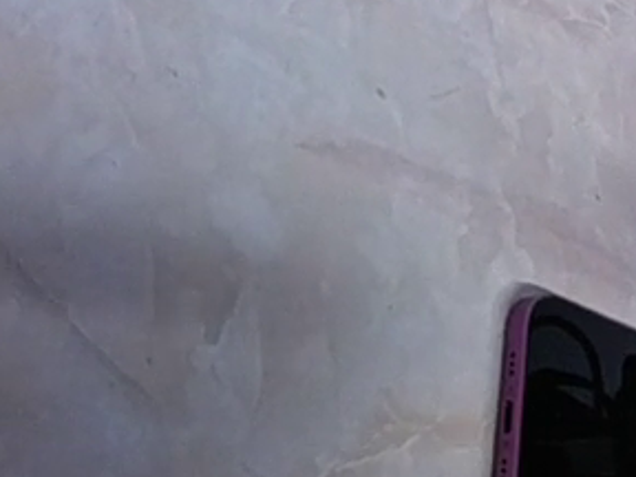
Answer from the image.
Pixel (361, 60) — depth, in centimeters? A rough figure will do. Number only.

19

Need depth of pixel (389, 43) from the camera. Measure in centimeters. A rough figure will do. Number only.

20

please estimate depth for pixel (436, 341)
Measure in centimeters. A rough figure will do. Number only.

18

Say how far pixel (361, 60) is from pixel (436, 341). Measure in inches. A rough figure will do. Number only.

3

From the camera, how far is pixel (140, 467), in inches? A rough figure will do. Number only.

5

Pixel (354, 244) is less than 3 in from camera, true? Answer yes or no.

no

